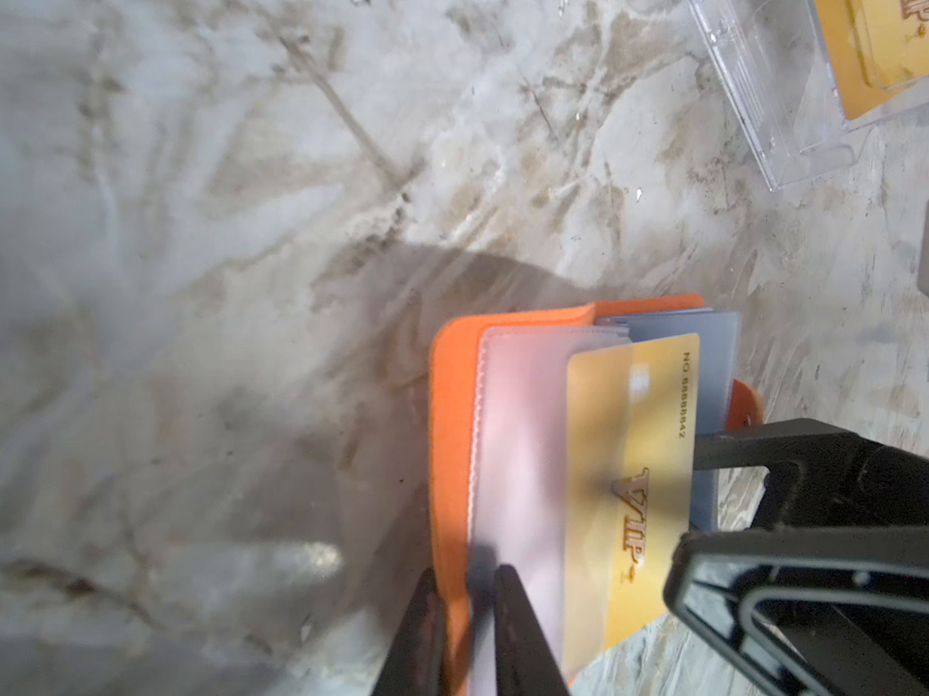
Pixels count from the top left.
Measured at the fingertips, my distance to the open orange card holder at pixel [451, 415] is 4.0 centimeters.
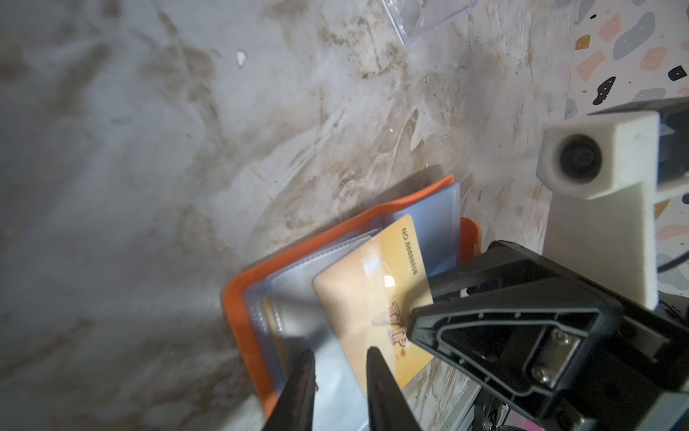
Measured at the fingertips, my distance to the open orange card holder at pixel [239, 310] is 4.3 centimeters.
